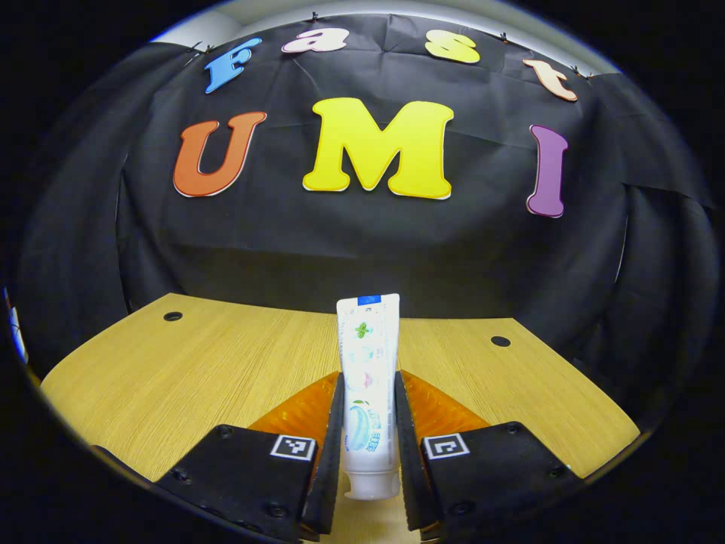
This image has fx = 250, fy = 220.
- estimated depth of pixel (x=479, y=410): 28.1 centimeters
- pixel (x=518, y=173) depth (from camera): 48.9 centimeters
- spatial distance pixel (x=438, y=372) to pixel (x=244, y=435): 39.6 centimeters
